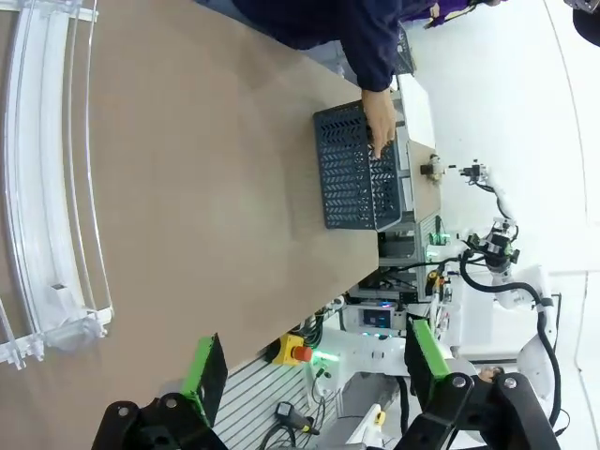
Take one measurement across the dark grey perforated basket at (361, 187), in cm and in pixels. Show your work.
True size ≈ 28.3 cm
Edges: (352, 103), (366, 229)
Apparent size = √((366 − 352)² + (229 − 103)²) = 127 px
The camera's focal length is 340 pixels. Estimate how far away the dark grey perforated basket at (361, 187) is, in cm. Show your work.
Depth = focal length × true size ÷ apparent size = 340 × 28.3 ÷ 127 = 75.8 cm
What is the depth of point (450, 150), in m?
4.015
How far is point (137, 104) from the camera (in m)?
0.367
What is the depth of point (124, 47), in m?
0.337
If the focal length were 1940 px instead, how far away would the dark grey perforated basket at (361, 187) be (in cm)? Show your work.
Depth = focal length × true size ÷ apparent size = 1940 × 28.3 ÷ 127 = 432.3 cm
